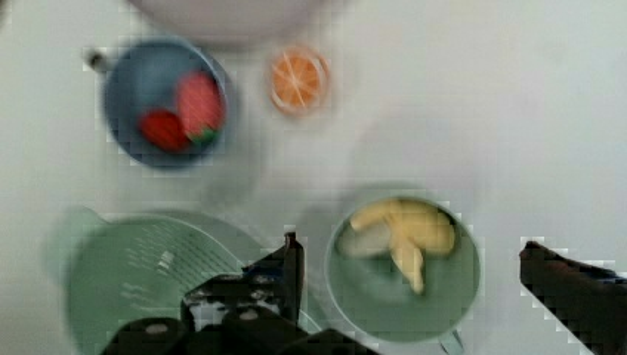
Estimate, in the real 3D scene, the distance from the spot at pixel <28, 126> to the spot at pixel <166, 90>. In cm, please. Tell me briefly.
Looks like 12.4 centimeters.
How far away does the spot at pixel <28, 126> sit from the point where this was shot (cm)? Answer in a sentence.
That's 40.1 centimeters.
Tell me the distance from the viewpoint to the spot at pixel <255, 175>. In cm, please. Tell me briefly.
Roughly 41.6 centimeters.
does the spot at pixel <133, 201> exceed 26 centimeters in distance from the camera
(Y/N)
Y
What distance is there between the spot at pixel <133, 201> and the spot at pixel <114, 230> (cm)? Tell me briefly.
About 2.8 centimeters.
